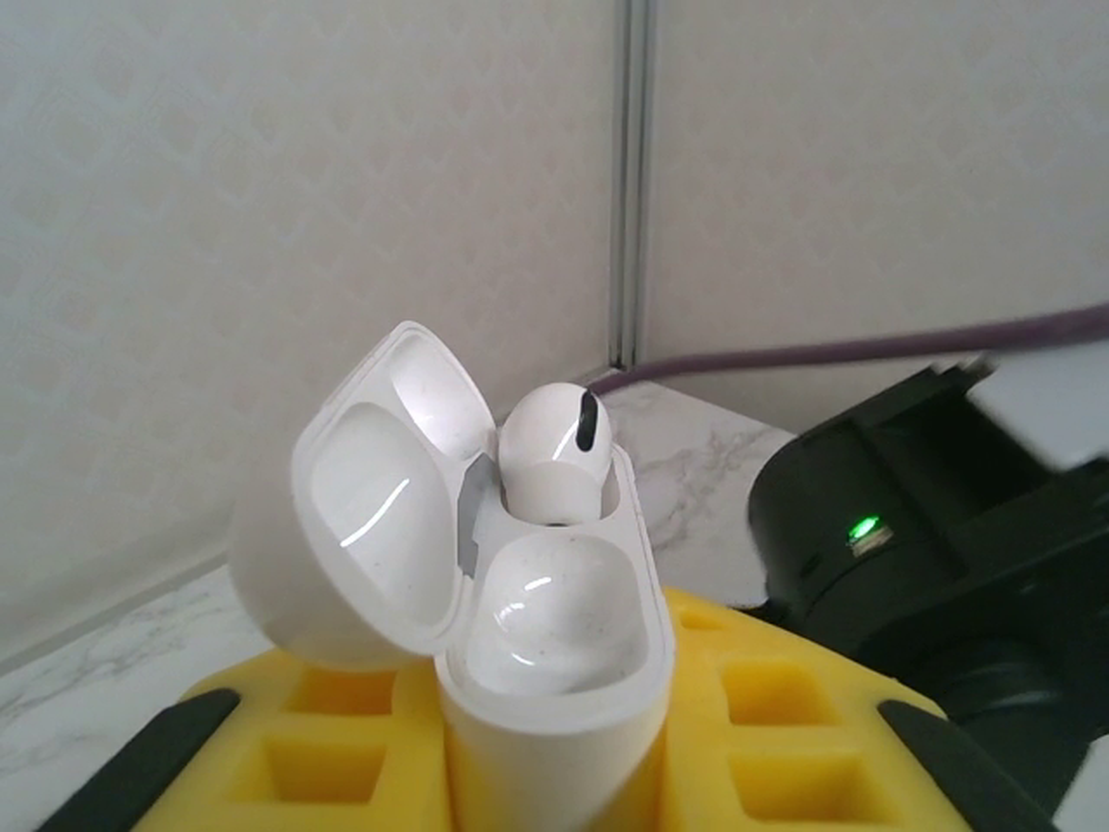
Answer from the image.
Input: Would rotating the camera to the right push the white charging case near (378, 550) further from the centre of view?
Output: yes
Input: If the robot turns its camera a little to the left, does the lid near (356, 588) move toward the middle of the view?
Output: yes
